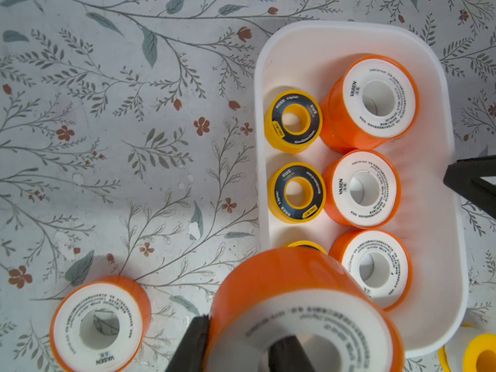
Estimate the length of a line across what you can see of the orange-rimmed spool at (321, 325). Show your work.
Physical size ~ 6.1 cm
Edge pixels: (210, 325), (394, 325)
Size in the image = 394 - 210 = 184 px
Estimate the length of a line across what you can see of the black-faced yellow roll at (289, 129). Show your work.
Physical size ~ 5.7 cm
Edge pixels: (279, 149), (307, 94)
Size in the image = sqrt((307 - 279)**2 + (149 - 94)**2) = 62 px
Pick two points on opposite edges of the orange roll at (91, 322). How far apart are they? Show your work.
Physical size ~ 7.0 cm
Edge pixels: (58, 307), (140, 345)
Size in the image = sqrt((140 - 58)**2 + (345 - 307)**2) = 90 px
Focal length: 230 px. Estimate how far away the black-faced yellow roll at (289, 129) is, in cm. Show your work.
Distance from the camera = focal length * physical size / size in the image = 230 * 5.7 / 62 = 21.1 cm
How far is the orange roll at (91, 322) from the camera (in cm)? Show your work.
Distance from the camera = focal length * physical size / size in the image = 230 * 7.0 / 90 = 17.9 cm
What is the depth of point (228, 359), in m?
0.070
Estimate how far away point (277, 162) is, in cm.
22.7
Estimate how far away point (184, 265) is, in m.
0.214
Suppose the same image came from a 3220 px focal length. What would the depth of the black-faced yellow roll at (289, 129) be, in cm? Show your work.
Distance from the camera = focal length * physical size / size in the image = 3220 * 5.7 / 62 = 296.0 cm
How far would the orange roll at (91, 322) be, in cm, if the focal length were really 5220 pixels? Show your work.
Distance from the camera = focal length * physical size / size in the image = 5220 * 7.0 / 90 = 406.0 cm
